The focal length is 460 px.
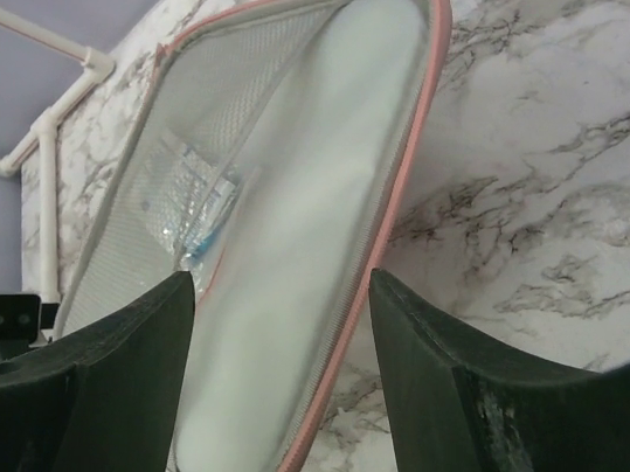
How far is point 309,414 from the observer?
0.159 metres

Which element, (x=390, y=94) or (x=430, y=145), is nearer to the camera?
(x=390, y=94)

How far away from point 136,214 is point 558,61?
321 millimetres

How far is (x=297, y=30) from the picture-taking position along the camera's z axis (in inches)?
9.17

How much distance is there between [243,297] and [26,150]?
877mm

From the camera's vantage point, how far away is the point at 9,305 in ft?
1.156

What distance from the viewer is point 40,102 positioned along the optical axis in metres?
0.820

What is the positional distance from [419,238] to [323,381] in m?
0.247

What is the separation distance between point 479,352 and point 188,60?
285 mm

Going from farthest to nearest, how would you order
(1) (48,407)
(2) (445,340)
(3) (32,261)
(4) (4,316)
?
(3) (32,261) > (4) (4,316) > (2) (445,340) > (1) (48,407)

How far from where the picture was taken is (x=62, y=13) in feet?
2.224

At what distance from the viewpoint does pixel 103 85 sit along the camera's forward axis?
2.474 feet

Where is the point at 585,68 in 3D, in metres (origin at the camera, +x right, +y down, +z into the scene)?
(0.196, -0.122, 0.332)

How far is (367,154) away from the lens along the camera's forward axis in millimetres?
181

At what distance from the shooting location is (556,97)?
34.0 cm

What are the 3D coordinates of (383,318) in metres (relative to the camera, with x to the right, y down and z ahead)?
(0.018, 0.022, 0.123)

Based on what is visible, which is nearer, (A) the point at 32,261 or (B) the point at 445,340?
(B) the point at 445,340

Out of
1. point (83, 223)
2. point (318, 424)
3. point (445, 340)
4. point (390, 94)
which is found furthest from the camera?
point (83, 223)

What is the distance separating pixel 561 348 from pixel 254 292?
0.768 ft

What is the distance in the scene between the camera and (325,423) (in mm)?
412

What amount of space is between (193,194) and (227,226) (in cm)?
2.9

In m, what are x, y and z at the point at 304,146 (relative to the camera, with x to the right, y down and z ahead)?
(-0.005, -0.041, 0.209)

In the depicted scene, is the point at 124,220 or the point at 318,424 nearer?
the point at 318,424
